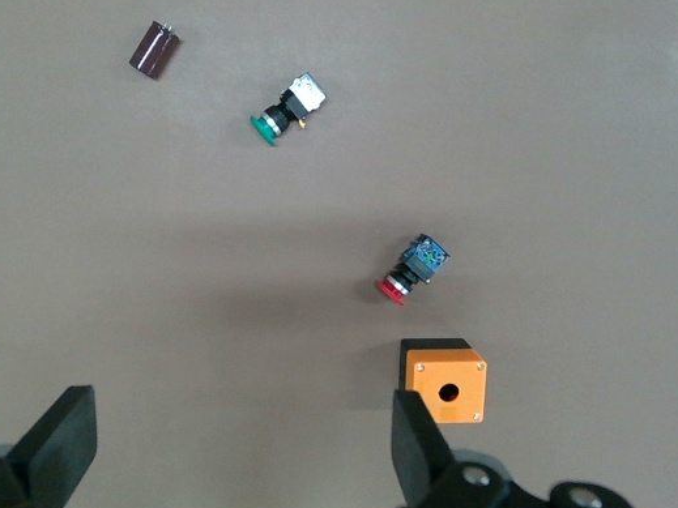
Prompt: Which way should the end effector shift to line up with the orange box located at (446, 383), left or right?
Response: Right

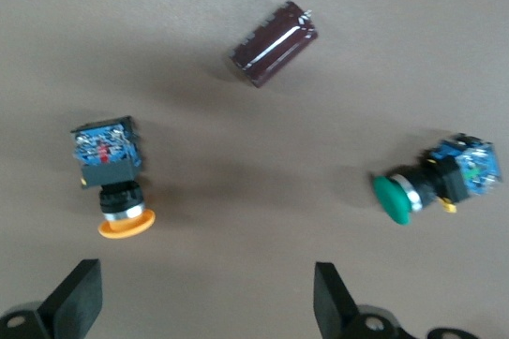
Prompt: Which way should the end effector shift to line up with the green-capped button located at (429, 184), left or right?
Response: Right

